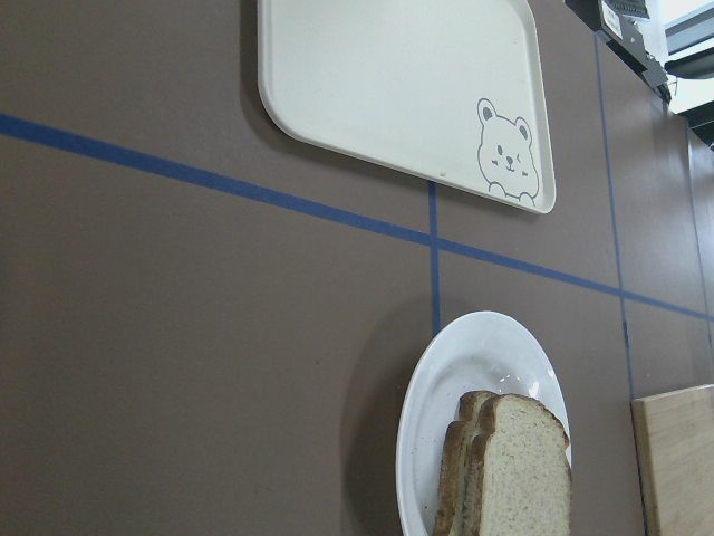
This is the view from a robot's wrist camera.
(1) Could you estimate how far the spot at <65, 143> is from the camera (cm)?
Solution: 25.3 cm
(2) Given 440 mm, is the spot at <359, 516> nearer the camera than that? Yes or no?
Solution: yes
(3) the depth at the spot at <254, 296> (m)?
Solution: 0.312 m
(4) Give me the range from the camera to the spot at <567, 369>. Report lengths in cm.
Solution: 56.5 cm
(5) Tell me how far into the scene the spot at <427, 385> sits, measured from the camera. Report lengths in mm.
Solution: 369 mm
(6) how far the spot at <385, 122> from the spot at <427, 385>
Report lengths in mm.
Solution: 207 mm
